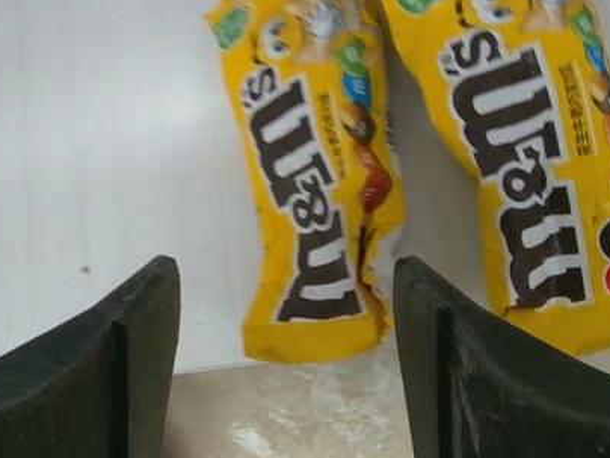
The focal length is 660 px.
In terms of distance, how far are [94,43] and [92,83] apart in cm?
1.6

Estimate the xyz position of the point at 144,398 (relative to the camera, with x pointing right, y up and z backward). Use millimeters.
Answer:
(-27, -29, -112)

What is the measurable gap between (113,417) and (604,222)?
0.425 feet

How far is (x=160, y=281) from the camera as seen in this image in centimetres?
12.6

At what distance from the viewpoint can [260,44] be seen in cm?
20.2

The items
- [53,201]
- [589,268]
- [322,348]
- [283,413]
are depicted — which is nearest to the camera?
[589,268]

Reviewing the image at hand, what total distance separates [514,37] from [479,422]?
123 mm

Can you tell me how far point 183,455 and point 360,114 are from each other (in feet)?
0.579

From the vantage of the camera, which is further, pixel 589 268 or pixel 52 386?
pixel 589 268

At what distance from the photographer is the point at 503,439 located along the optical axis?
7.4cm

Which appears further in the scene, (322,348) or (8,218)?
(8,218)

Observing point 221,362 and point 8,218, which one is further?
point 8,218

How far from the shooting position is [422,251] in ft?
0.668

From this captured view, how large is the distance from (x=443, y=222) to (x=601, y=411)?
0.461 ft

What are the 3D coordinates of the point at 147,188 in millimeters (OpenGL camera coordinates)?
(-56, 15, -233)

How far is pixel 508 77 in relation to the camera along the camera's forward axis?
0.174 metres

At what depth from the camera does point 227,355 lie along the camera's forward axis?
0.712ft

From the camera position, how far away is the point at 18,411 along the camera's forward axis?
64 millimetres

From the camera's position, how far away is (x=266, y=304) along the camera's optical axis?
0.632 feet

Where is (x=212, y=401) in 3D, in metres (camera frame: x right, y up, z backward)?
(-0.040, -0.074, -0.284)

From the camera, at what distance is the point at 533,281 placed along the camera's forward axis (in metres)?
0.171

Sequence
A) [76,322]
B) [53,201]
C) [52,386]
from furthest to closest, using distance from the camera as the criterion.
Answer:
[53,201], [76,322], [52,386]

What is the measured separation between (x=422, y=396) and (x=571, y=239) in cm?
7.4
